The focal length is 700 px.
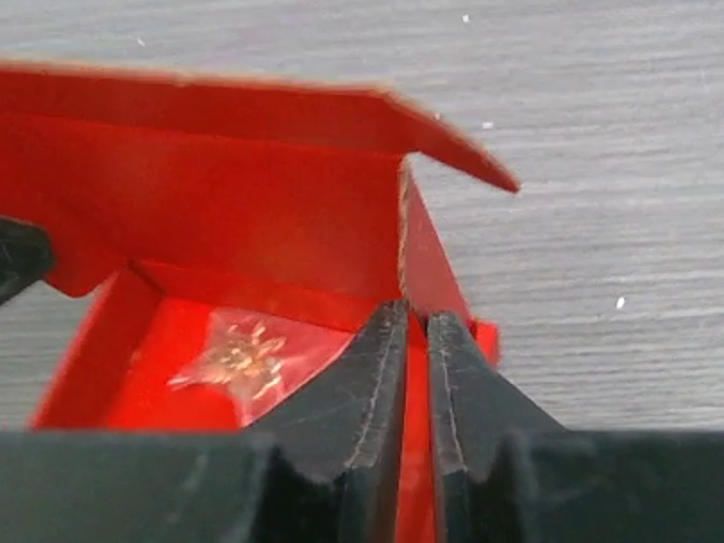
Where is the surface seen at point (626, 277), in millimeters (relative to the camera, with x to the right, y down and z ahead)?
(90, 2, 230)

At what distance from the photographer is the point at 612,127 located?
0.262m

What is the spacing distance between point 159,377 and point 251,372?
3.2 cm

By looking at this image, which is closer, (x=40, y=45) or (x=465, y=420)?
(x=465, y=420)

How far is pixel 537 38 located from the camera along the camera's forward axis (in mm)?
292

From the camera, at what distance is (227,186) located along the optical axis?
0.167m

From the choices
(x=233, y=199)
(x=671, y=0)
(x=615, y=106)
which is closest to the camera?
(x=233, y=199)

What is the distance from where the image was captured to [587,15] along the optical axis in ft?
0.965

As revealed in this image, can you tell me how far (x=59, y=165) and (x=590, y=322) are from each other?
6.41 inches

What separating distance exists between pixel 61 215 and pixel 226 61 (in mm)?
145

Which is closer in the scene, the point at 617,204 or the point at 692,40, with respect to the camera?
the point at 617,204

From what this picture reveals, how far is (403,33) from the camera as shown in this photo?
30.9cm

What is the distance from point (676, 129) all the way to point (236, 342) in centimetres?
18.0

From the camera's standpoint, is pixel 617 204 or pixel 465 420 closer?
pixel 465 420

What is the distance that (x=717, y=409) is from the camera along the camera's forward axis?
0.668 ft

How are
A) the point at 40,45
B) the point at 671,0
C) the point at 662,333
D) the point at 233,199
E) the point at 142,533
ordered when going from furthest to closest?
the point at 40,45 > the point at 671,0 > the point at 662,333 > the point at 233,199 > the point at 142,533

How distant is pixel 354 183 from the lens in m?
0.148

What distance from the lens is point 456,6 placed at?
0.311 metres

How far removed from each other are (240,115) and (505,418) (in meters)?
0.080

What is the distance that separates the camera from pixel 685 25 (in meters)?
0.281

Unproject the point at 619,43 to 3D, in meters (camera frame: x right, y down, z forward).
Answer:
(0.108, -0.096, 0.282)

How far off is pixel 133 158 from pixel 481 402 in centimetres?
11.2

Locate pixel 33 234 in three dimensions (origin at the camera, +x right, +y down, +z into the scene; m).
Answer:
(-0.084, -0.010, 0.187)
